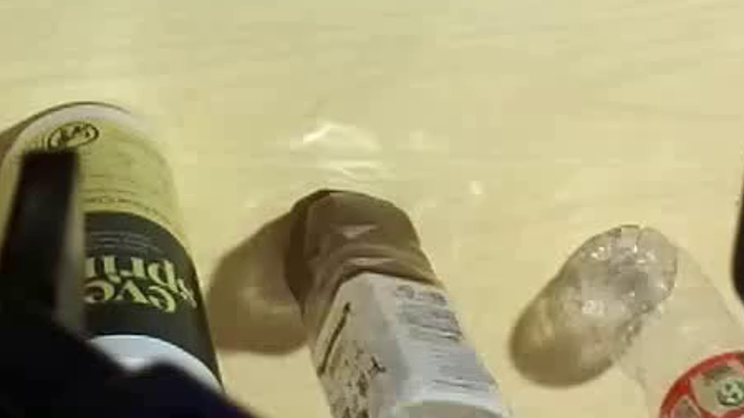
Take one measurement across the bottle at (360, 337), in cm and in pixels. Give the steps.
Actual size ≈ 6.4 cm
Endpoints: (312, 354), (449, 308)
Apparent size = √((449 - 312)² + (354 - 308)²) = 145 px
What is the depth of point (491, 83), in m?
0.607
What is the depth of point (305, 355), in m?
0.661
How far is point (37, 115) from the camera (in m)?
0.585
